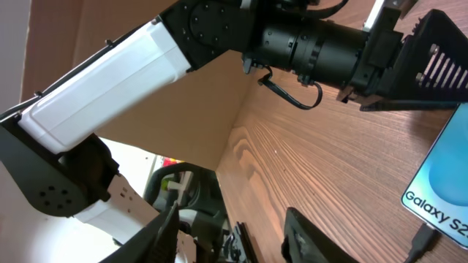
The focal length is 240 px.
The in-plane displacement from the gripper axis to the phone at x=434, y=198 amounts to 7 inches to the right and 3 inches down.
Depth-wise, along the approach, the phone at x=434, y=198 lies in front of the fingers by 4 inches.
